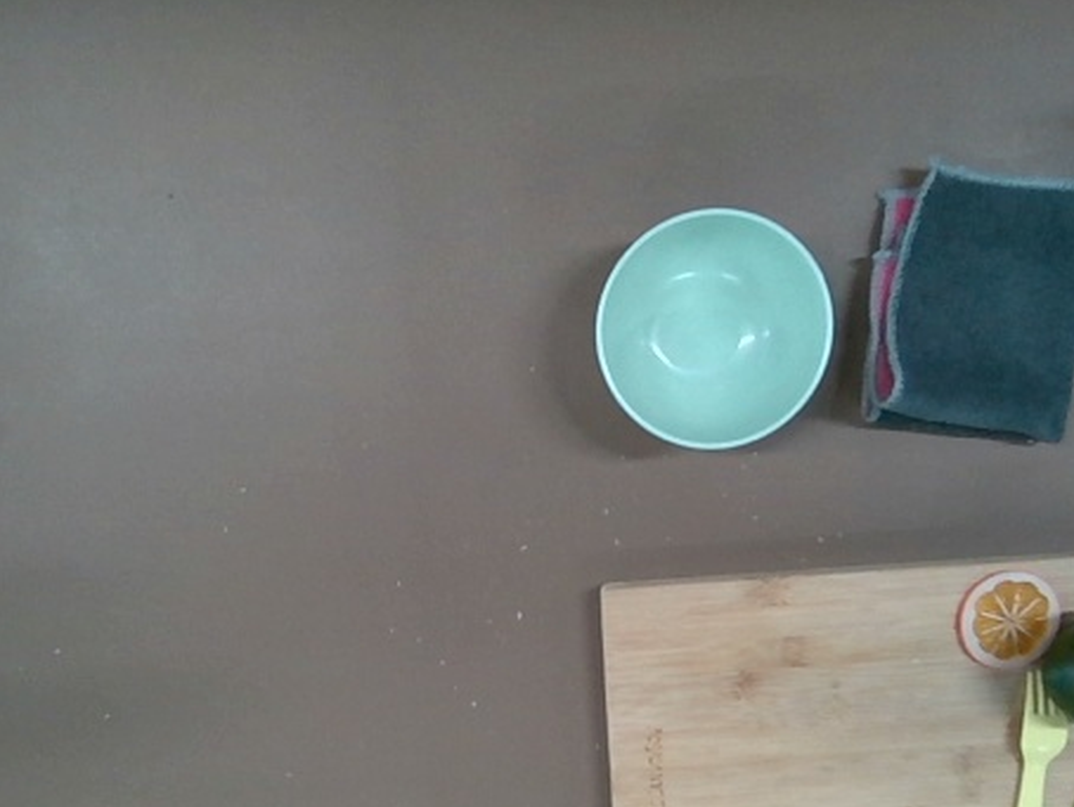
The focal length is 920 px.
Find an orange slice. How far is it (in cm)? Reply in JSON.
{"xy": [1008, 611], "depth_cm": 52.2}
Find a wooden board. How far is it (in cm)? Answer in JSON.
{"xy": [812, 711], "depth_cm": 53.9}
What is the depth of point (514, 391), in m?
0.526
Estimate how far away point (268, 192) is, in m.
0.512
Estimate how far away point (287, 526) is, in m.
0.544
